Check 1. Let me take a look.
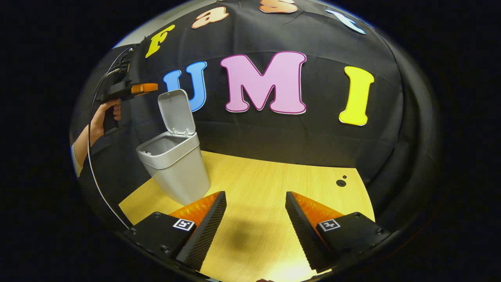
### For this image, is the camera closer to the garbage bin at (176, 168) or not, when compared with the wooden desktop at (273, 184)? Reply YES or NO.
YES.

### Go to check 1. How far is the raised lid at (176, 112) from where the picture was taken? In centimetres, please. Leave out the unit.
40.5

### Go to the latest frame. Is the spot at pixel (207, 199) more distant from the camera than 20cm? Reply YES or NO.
NO.

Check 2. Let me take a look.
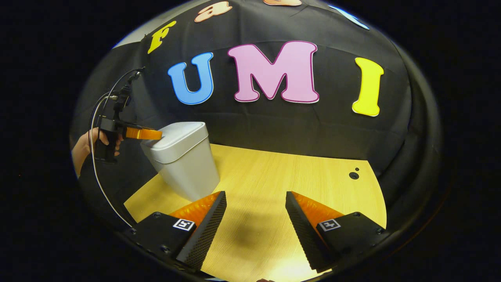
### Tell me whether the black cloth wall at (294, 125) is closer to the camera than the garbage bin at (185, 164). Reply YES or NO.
NO.

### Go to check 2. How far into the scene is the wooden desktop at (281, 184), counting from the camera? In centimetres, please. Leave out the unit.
48.7

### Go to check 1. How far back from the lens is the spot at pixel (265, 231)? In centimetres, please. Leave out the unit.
32.6

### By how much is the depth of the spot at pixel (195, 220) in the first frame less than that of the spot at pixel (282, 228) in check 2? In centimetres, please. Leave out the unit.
23.0

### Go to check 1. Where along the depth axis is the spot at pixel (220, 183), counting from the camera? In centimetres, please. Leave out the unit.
57.7

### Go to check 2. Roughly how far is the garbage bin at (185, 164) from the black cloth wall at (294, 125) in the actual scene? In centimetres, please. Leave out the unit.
46.4

